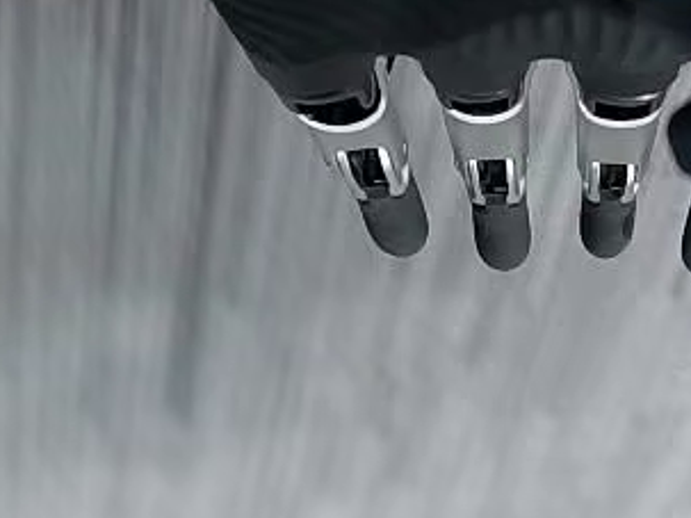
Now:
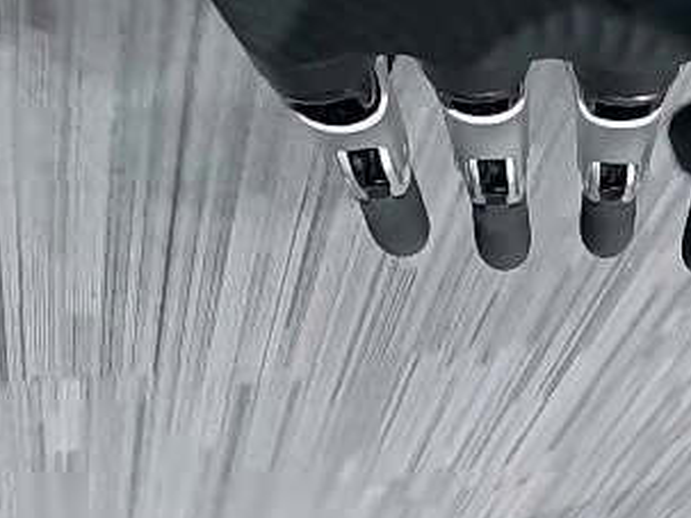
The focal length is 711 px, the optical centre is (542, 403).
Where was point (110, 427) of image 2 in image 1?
out of view
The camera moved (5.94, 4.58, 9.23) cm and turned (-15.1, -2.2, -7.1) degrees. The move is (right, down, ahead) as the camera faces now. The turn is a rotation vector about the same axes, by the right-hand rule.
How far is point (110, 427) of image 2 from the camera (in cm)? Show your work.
Match in image 1: out of view, so can't triangulate
Depth ≈ 77.8 cm
